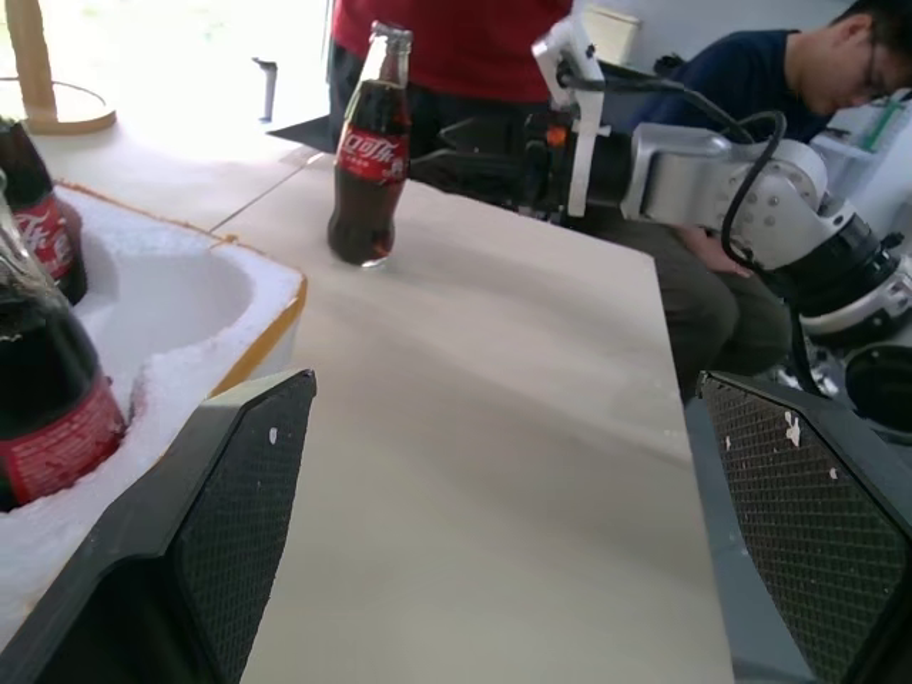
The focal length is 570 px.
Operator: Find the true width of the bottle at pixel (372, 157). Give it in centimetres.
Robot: 5.2 cm.
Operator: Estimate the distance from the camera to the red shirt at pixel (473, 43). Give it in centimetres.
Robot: 82.4 cm.
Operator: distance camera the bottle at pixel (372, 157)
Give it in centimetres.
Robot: 43.1 cm.
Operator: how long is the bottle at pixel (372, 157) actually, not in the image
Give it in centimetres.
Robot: 18.0 cm.
